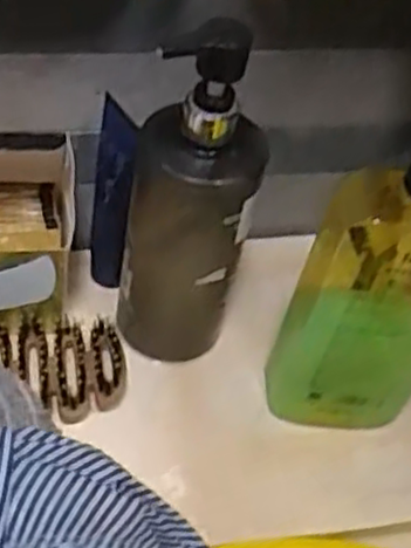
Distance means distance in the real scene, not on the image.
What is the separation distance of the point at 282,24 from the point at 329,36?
34 millimetres

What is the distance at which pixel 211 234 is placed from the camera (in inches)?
17.78

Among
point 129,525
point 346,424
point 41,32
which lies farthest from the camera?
point 346,424

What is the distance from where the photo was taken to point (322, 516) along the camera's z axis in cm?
49.1

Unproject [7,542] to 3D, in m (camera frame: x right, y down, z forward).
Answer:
(-0.073, 0.099, 0.300)

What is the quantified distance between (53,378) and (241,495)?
0.13m

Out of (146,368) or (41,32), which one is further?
(146,368)

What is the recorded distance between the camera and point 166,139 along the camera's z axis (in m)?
0.44

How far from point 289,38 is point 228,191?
12.4cm

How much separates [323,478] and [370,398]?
5.6 cm

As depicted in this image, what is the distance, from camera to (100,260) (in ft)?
1.78

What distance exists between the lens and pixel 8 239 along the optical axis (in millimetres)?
498

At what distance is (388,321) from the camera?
0.44 meters

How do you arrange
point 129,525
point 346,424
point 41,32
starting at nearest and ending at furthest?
point 129,525
point 41,32
point 346,424

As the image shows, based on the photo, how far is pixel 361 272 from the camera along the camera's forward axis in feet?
1.57

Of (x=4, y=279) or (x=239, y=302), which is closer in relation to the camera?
(x=4, y=279)

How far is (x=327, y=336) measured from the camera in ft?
1.48

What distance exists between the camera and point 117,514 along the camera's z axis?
0.31 m

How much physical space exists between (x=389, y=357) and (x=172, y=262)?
12.8 centimetres

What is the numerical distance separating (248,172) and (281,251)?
0.19 m

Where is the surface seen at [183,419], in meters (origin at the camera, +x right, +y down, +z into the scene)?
(-0.014, 0.089, 0.508)

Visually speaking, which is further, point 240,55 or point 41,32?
point 41,32

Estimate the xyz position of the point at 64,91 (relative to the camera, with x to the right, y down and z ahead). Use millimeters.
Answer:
(-82, -105, 495)
